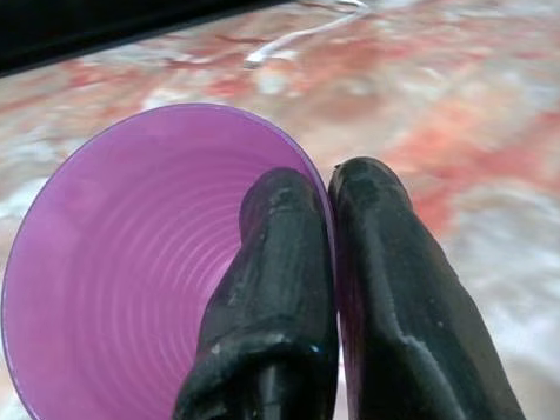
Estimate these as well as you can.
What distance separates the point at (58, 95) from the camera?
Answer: 23.2 inches
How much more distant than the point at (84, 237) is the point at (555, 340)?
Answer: 3.4 inches
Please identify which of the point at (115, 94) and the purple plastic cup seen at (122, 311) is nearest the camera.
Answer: The purple plastic cup seen at (122, 311)
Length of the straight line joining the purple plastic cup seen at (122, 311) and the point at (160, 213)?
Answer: 1.1 inches
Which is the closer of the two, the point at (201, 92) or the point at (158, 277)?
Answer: The point at (158, 277)
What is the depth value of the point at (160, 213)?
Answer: 5.1 inches
